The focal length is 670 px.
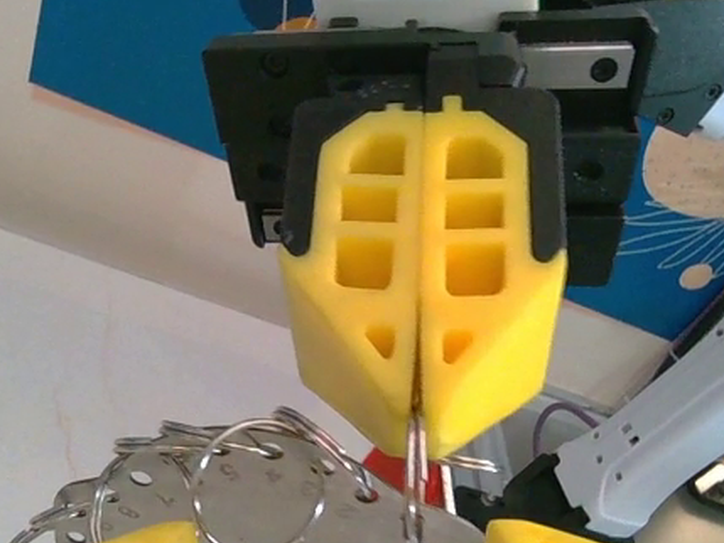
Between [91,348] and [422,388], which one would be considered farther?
[91,348]

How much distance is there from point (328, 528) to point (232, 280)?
26.19 inches

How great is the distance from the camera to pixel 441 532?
0.112m

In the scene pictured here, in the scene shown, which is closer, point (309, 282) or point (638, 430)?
point (309, 282)

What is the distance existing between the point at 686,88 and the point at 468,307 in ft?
0.529

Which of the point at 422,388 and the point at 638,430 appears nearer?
the point at 422,388

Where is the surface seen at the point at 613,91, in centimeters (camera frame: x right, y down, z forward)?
(5.8, -4.2, 15.9)

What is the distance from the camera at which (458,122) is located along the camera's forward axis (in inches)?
5.11

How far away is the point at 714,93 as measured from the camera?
0.806 feet

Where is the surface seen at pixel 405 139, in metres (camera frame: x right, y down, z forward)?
(0.008, -0.025, 0.129)

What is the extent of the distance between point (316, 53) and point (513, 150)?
51 millimetres

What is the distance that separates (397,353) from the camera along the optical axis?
108mm

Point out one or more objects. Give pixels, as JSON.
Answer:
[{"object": "keyring", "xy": [417, 473]}]

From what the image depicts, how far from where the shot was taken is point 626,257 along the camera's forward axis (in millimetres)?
751

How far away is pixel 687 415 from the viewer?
0.434 metres

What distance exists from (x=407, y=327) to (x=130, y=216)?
0.660 metres

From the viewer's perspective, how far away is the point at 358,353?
0.108 metres

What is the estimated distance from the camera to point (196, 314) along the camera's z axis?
672 mm
